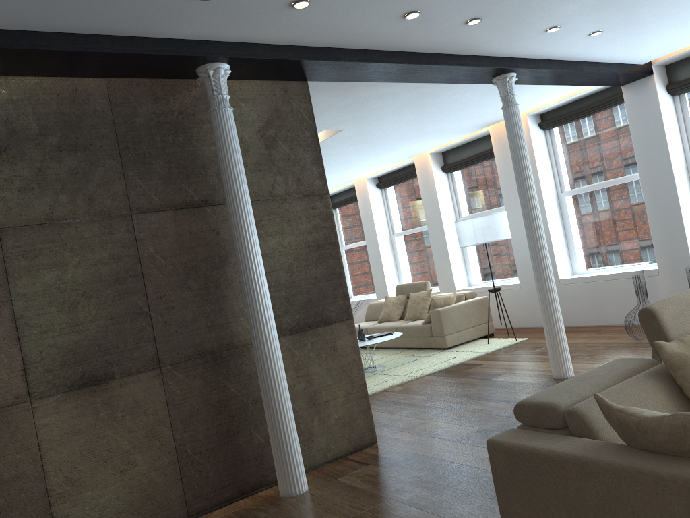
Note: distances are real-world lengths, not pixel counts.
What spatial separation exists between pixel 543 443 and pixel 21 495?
9.33ft

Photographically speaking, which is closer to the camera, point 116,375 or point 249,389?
point 116,375

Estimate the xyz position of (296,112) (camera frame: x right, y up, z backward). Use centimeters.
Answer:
(-38, 114, -463)

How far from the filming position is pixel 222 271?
163 inches

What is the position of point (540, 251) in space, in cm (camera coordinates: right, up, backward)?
(183, 7, -559)

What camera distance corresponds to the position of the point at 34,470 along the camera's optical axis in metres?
3.39

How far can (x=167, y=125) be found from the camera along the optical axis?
4.06 metres

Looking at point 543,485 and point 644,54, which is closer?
point 543,485

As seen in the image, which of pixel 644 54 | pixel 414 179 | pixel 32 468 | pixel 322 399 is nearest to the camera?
pixel 32 468

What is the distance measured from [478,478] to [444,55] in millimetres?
3319

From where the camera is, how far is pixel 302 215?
4555 mm

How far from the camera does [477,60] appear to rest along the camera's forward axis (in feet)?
17.1

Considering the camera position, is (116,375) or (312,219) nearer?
(116,375)

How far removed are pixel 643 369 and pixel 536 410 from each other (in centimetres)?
65

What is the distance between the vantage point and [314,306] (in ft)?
14.8

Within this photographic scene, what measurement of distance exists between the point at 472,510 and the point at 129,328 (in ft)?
7.56

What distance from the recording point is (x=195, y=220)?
13.4ft

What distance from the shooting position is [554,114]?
827 cm

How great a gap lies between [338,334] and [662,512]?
292 cm

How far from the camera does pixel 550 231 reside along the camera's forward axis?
326 inches

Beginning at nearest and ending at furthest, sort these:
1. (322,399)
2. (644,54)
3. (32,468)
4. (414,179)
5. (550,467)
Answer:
1. (550,467)
2. (32,468)
3. (322,399)
4. (644,54)
5. (414,179)

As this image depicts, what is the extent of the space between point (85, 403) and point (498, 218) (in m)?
5.67

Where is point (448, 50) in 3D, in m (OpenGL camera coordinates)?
(0.85, 1.72, -4.94)
